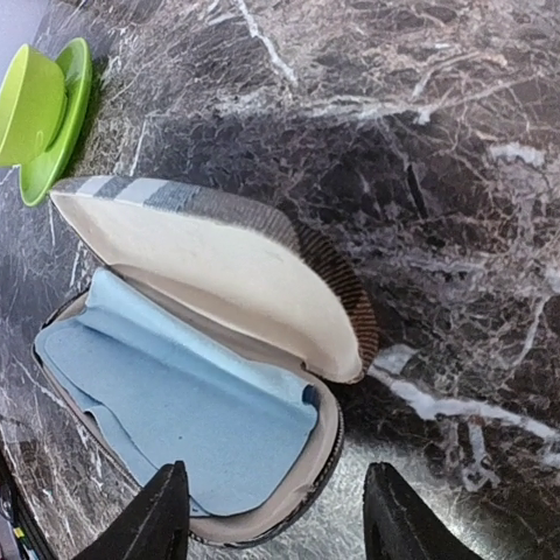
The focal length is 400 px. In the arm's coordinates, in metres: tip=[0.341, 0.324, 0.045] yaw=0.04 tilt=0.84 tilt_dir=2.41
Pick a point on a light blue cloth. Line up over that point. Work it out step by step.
Light blue cloth: at (170, 396)
Spot straight below the gripper: (281, 481)
Gap right in the picture ≈ -0.050 m
Gap up in the picture ≈ 0.016 m
Picture right, in the arm's axes = (cos(yaw), sin(yaw)) = (cos(0.04), sin(0.04)) = (0.999, 0.040)
Picture up, in the arm's axes = (-sin(yaw), cos(yaw)) = (-0.040, 0.999)
Move = gap right * picture right + gap up * picture up = -0.050 * (0.999, 0.040) + 0.016 * (-0.040, 0.999) = (-0.051, 0.014) m
New position = tip + move = (0.341, 0.324) + (-0.051, 0.014) = (0.290, 0.338) m
Distance to move = sqrt((-0.051)^2 + 0.014^2) = 0.053 m
Lined up before the move (within 0.02 m)? 0.053 >= 0.02, so no
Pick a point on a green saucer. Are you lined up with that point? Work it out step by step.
Green saucer: at (37, 174)
Spot straight below the gripper: (281, 481)
Gap right in the picture ≈ -0.289 m
Gap up in the picture ≈ 0.169 m
Picture right, in the arm's axes = (cos(yaw), sin(yaw)) = (cos(0.04), sin(0.04)) = (0.999, 0.040)
Picture up, in the arm's axes = (-sin(yaw), cos(yaw)) = (-0.040, 0.999)
Move = gap right * picture right + gap up * picture up = -0.289 * (0.999, 0.040) + 0.169 * (-0.040, 0.999) = (-0.295, 0.157) m
New position = tip + move = (0.341, 0.324) + (-0.295, 0.157) = (0.046, 0.481) m
Distance to move = sqrt((-0.295)^2 + 0.157^2) = 0.334 m
Lined up (within 0.02 m)? 0.334 >= 0.02, so no
